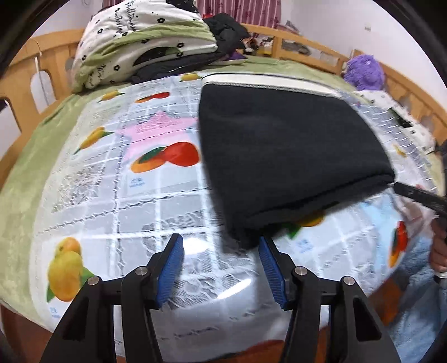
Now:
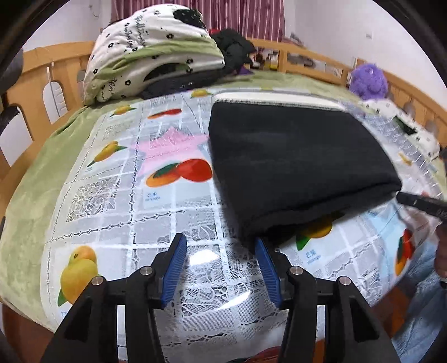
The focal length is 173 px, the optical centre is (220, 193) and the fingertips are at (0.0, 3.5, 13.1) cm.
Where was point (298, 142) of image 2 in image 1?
[291, 126]
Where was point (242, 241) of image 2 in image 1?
[231, 232]
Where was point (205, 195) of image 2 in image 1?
[192, 180]
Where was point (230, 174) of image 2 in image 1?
[220, 163]
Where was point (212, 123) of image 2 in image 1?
[201, 106]
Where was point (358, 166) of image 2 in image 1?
[353, 154]
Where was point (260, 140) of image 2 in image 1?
[251, 125]
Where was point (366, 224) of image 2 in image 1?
[360, 214]
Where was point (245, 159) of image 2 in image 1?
[235, 145]
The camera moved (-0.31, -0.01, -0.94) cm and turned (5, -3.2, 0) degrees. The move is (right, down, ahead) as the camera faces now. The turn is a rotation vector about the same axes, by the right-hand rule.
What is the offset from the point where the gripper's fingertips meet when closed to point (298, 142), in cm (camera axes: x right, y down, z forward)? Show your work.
Match in image 1: (291, 126)
Lens distortion: too large to triangulate
Depth ≈ 20.4 cm
Right of the camera ≈ 10.3 cm
Down from the camera ≈ -6.8 cm
From the fingertips = (right, down, depth) - fingertips = (10.3, -6.8, 20.4) - (0.0, 3.5, 13.1) = (10.3, -10.3, 7.3) cm
Between the fingers? no
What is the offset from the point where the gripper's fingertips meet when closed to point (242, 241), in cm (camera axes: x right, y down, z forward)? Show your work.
Match in image 1: (231, 232)
Lens distortion: small
Without the rotation = (231, 232) rotated by (-5, 3.2, 0) degrees = (241, 248)
Shift in y = 248 - 241 = 7 px, too small to triangulate
Depth ≈ 12.7 cm
Right of the camera = (x - centre x) × depth / focal length = (242 - 220) × 12.7 / 173 = 1.6 cm
Down from the camera = (y - centre y) × depth / focal length = (241 - 193) × 12.7 / 173 = 3.5 cm
From the fingertips = (right, down, depth) - fingertips = (1.6, 3.5, 12.7) - (0.0, 3.5, 13.1) = (1.6, 0.0, -0.4) cm
Between the fingers? yes
